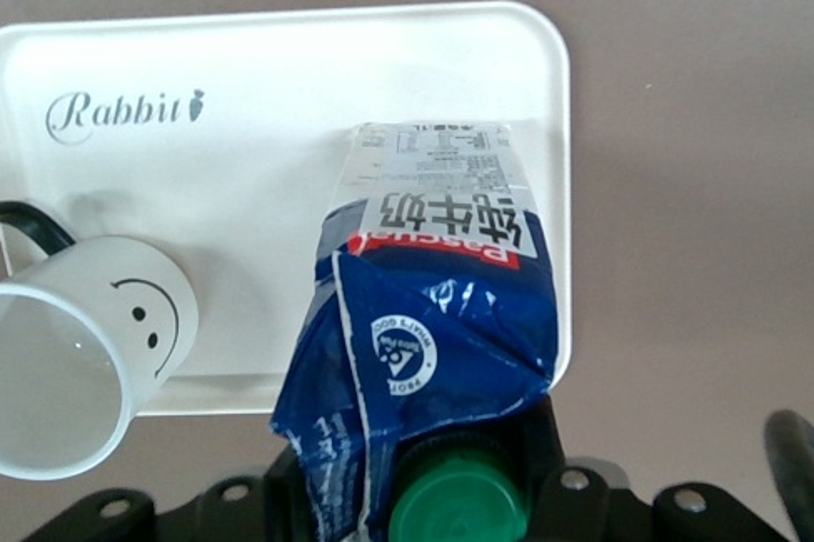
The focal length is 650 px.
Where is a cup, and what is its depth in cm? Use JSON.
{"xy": [54, 354], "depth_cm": 34.4}
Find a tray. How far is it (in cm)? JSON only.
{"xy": [194, 134], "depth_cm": 33.8}
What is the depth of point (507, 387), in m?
0.14
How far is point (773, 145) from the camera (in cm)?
34.2
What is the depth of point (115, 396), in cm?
33.4
